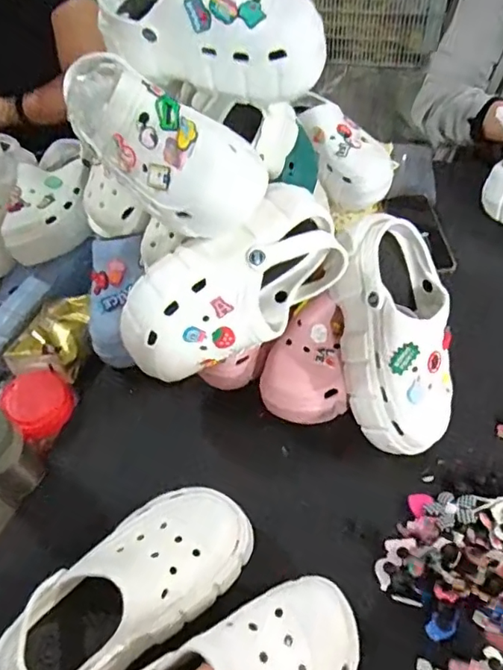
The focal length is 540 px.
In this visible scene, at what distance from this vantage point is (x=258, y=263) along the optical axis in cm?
54.0

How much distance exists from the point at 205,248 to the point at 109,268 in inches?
7.97

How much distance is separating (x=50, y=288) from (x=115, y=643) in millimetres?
524

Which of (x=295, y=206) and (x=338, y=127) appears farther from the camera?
(x=338, y=127)

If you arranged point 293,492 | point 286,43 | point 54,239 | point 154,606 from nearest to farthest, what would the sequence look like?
point 154,606 → point 286,43 → point 293,492 → point 54,239

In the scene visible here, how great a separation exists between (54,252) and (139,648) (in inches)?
21.23

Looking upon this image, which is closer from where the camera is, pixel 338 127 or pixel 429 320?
pixel 429 320

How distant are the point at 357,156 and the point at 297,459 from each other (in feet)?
1.493

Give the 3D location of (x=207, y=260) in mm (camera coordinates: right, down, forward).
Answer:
(-44, -74, 537)

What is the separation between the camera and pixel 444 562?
0.512 metres

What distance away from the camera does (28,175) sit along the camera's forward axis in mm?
803

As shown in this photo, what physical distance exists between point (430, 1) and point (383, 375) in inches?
90.00

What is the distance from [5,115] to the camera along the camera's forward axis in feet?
3.985

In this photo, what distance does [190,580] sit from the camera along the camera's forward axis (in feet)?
1.569

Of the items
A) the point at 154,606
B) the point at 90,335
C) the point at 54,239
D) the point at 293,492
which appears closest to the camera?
the point at 154,606

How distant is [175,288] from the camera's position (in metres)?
0.541

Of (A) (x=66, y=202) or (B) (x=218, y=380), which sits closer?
(B) (x=218, y=380)

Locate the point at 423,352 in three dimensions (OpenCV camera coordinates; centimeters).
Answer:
(17.3, 1.8, 53.8)

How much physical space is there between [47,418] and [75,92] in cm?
36.8

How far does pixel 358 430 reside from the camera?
612 mm

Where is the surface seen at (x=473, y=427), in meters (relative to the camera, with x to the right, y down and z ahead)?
(0.259, 0.108, 0.625)

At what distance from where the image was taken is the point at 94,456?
662mm

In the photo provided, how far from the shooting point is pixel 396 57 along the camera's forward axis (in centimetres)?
237.3
